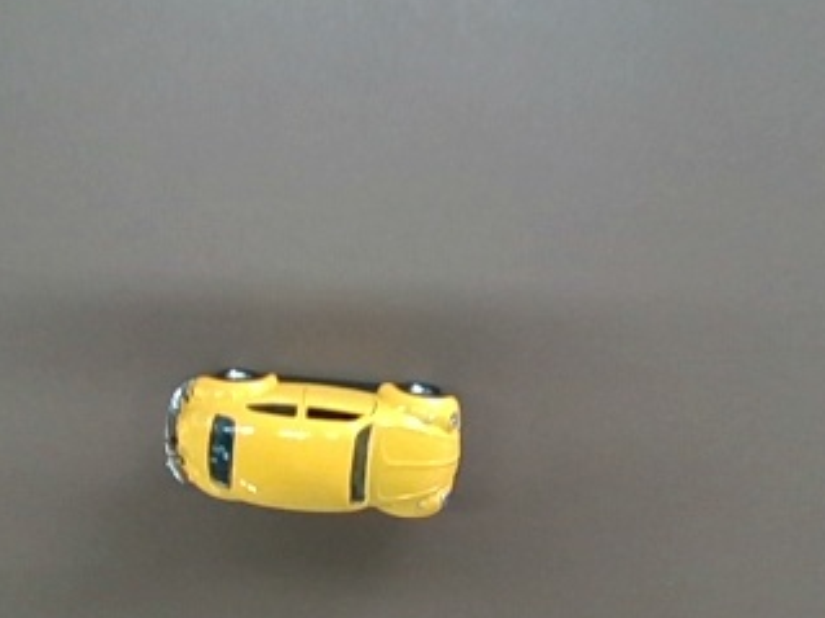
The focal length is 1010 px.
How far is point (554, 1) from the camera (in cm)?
36.1
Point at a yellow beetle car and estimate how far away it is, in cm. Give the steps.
Location: (262, 438)
Edges: (168, 431), (459, 455)
Apparent size = sqrt((459 - 168)^2 + (455 - 431)^2) = 292 px
Real size ≈ 10.9 cm
Depth = focal length * real size / apparent size = 1010 * 10.9 / 292 = 37.7 cm
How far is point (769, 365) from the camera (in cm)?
38.4
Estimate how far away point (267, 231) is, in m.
0.375
